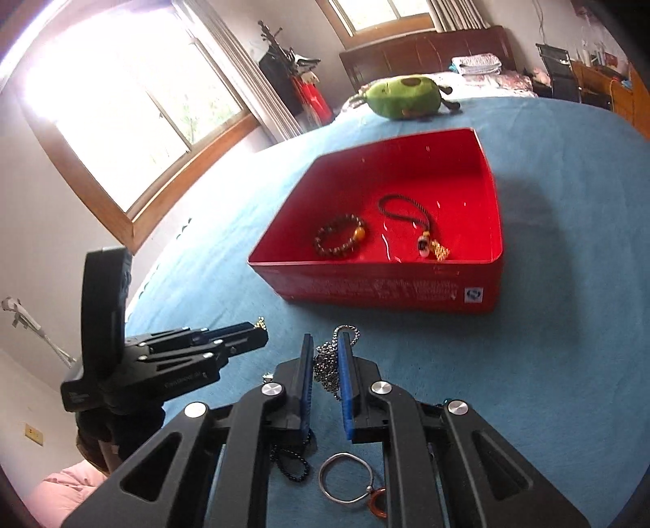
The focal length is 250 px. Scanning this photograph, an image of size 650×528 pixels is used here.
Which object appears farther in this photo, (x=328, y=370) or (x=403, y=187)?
(x=403, y=187)

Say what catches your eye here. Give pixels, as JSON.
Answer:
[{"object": "silver bangle", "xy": [345, 477]}, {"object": "silver chain", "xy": [327, 365]}]

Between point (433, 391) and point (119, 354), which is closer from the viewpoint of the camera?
point (119, 354)

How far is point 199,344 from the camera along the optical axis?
19.2 cm

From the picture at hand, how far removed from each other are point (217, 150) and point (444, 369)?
6.276 feet

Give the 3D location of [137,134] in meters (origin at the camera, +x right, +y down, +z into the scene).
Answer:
(-1.233, -0.943, 1.091)

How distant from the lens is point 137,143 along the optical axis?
3.644 ft

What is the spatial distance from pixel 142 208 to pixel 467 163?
1.616 metres

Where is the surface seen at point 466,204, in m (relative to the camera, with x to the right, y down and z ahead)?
(0.174, -0.089, 0.260)

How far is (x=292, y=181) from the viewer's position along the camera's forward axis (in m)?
0.524

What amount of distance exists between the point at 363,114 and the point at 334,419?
2.530ft

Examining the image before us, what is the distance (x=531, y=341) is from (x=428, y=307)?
9.9cm

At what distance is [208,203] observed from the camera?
0.767 metres

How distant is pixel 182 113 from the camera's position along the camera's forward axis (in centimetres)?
133.1

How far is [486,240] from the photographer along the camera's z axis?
0.219 meters

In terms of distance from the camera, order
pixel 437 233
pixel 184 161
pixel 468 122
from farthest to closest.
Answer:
pixel 184 161, pixel 468 122, pixel 437 233

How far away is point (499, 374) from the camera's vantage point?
146mm

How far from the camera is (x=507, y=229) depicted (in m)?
0.212
